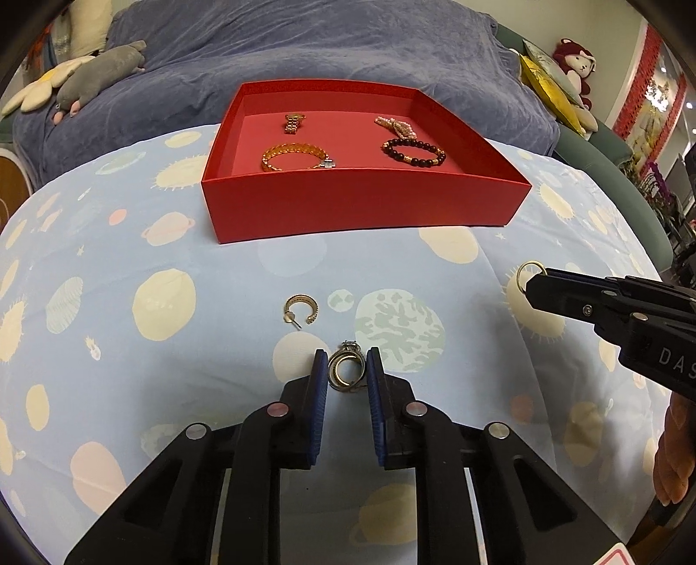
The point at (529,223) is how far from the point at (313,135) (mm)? 248 mm.
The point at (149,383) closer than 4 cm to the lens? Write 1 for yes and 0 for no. 0
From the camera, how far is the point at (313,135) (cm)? 25.4 cm.
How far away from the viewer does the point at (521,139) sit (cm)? 78.3 cm.
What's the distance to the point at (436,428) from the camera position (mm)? 67 mm.
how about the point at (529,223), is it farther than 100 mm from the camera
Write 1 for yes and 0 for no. 1
